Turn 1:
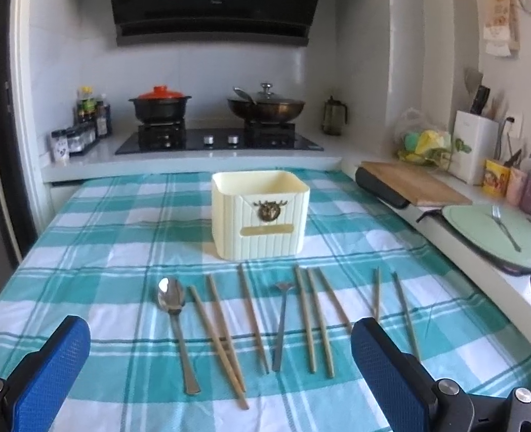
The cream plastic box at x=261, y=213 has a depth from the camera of 52.2 cm.
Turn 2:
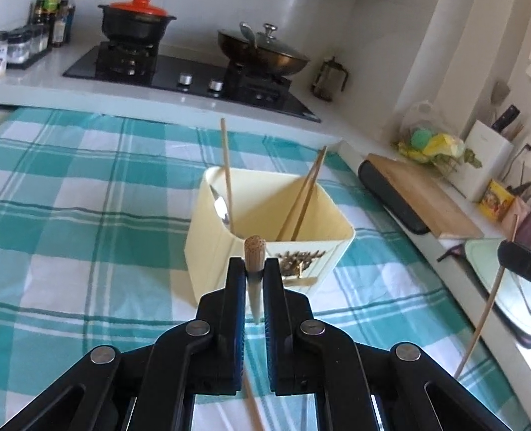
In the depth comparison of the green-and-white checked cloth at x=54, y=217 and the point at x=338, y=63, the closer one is the green-and-white checked cloth at x=54, y=217.
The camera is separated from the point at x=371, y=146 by 91.0 cm.
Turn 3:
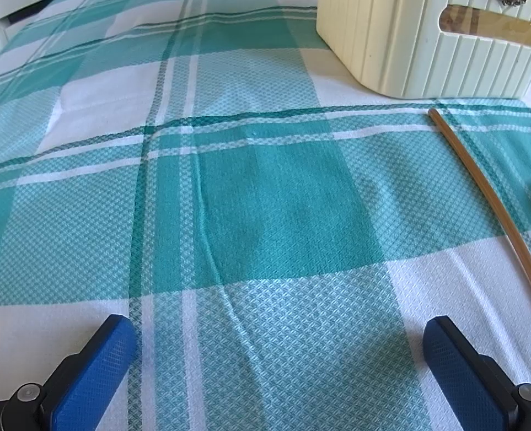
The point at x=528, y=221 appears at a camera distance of 13.1 cm.
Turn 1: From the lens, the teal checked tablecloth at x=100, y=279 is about 45.9 cm away.
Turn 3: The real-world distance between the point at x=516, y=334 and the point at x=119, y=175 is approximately 18.8 cm.
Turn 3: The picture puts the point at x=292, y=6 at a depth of 28.7 cm.
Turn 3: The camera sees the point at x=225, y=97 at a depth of 18.9 cm.
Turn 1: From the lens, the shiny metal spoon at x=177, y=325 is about 39.1 cm away.
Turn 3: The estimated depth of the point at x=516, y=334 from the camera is 9.9 cm.
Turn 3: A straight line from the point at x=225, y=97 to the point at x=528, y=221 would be 17.7 cm long.
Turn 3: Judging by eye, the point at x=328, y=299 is 11.5 cm from the camera.
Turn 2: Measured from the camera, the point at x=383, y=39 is 97.6 cm away.
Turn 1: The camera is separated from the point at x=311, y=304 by 45.7 cm.
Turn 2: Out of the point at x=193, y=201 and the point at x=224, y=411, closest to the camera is the point at x=224, y=411.
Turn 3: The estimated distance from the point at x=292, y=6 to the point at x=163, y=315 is 30.1 cm.
